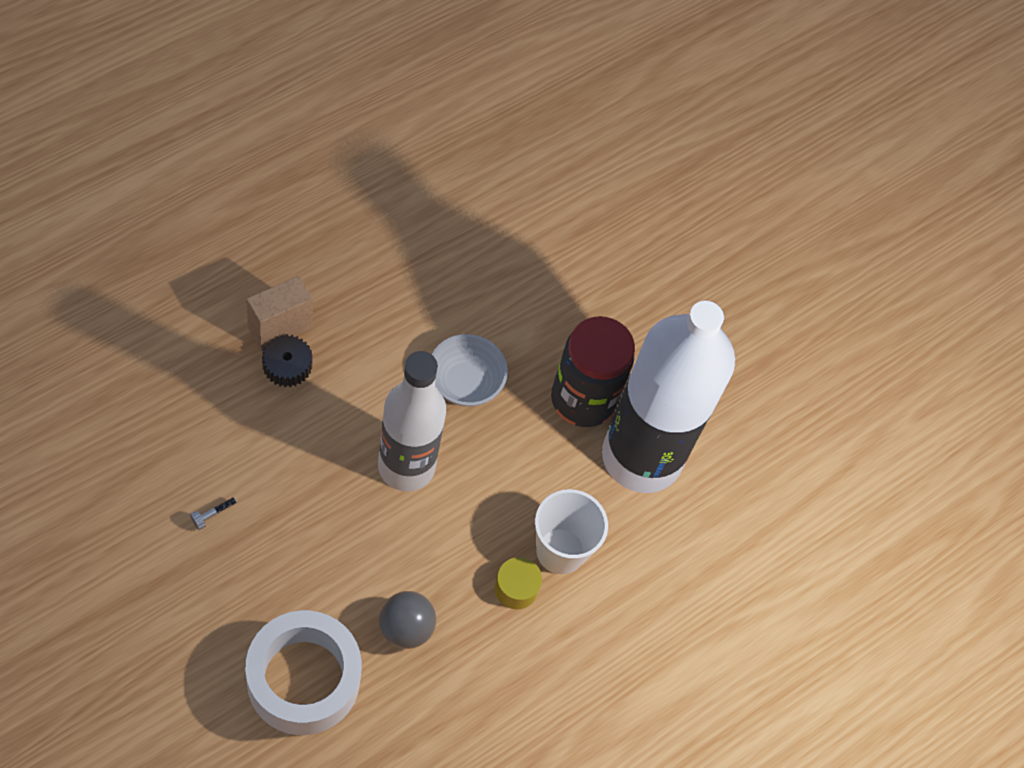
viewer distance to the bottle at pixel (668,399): 1.6 m
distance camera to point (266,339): 1.8 m
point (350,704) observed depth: 1.6 m
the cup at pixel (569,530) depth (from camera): 1.7 m
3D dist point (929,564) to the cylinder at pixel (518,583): 0.4 m
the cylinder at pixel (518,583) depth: 1.7 m
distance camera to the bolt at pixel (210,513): 1.7 m
